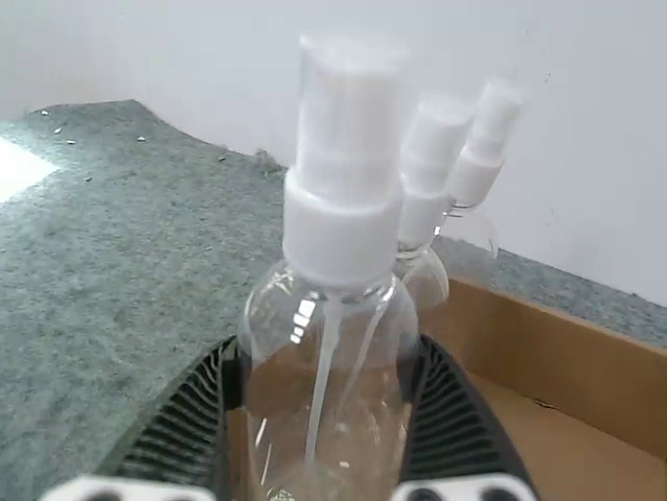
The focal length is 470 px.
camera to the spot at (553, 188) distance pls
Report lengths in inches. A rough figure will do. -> 13 inches
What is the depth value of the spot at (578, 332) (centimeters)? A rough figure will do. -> 21 centimeters
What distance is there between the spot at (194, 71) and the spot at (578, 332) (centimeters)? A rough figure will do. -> 46 centimeters
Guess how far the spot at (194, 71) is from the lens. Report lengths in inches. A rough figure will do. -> 20 inches
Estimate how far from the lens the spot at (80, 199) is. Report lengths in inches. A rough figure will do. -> 15 inches
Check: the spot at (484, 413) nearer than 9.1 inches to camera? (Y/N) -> Y
